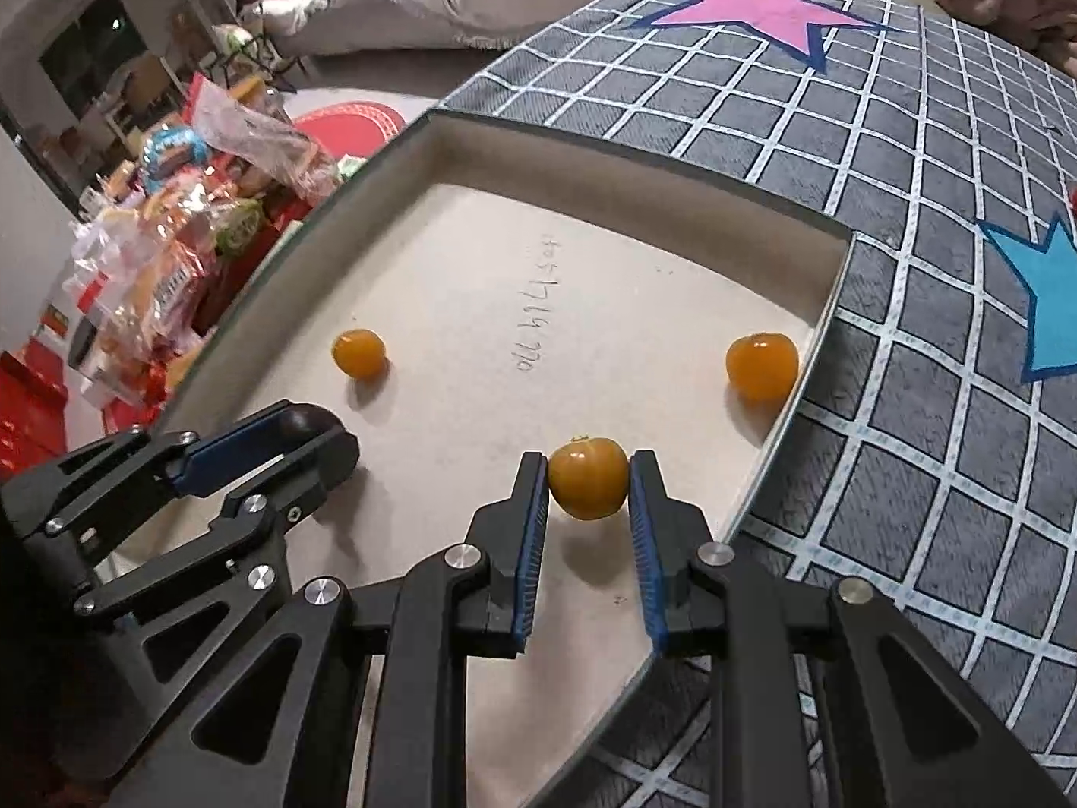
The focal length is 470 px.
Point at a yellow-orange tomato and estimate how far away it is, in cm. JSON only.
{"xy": [762, 364], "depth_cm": 13.2}
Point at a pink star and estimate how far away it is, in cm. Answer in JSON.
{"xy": [775, 7], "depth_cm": 29.4}
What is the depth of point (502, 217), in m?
0.202
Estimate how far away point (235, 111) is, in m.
0.437
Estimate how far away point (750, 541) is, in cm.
12.5
